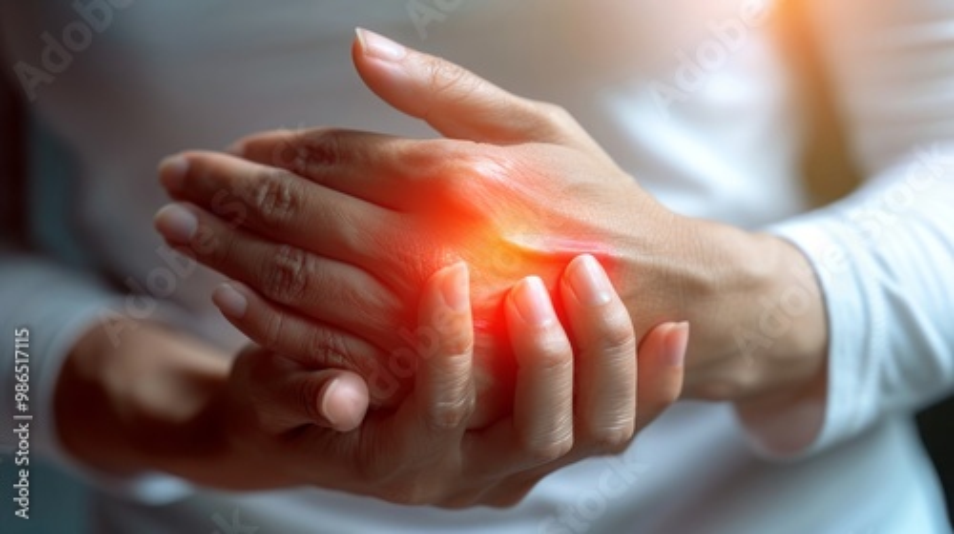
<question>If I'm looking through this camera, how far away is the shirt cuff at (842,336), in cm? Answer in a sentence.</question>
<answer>The camera sees the shirt cuff at (842,336) at a depth of 50.7 cm.</answer>
